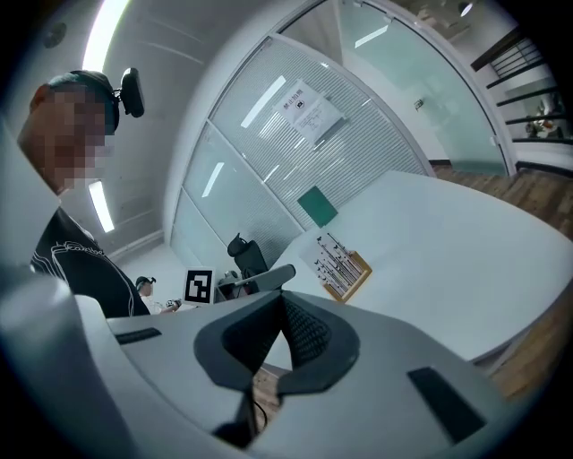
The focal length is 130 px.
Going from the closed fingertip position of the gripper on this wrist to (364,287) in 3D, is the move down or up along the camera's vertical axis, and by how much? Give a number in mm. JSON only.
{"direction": "down", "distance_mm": 74}

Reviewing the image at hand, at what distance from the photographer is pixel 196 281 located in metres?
0.192

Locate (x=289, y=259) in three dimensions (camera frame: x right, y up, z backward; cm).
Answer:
(3.2, -21.8, -87.0)

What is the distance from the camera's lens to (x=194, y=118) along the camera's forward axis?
1.278m

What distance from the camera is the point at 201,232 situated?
205.3 cm

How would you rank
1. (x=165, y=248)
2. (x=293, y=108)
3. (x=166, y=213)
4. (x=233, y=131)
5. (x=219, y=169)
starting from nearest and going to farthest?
(x=293, y=108), (x=233, y=131), (x=219, y=169), (x=166, y=213), (x=165, y=248)

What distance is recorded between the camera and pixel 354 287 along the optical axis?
9.99 inches

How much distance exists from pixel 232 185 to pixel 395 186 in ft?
4.796

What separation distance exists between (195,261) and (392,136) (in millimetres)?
3613

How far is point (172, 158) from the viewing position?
5.682 ft

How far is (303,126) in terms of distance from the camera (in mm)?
913

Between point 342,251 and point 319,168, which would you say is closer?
point 342,251

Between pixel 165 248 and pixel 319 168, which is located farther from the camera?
pixel 165 248

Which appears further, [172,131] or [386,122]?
[172,131]

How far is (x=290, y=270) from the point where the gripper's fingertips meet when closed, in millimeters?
128

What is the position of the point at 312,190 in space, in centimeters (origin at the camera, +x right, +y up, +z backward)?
(19.5, 24.8, -90.7)

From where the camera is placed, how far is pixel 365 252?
1.112ft

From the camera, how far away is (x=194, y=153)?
1.496 meters

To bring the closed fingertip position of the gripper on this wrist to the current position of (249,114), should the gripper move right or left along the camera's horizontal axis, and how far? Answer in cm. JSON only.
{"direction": "left", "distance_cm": 32.7}

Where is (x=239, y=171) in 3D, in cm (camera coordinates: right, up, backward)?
(-47.7, 57.6, -133.0)

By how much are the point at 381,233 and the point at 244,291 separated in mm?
386

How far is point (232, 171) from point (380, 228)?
1455 mm

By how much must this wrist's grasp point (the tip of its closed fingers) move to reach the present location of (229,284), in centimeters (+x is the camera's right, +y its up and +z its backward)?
(-8.3, -4.2, -9.6)

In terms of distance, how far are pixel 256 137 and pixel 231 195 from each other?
70.5 centimetres

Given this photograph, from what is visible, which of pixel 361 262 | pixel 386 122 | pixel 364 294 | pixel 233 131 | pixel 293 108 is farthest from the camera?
pixel 233 131

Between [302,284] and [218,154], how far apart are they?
1.598m

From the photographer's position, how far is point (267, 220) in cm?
141.4
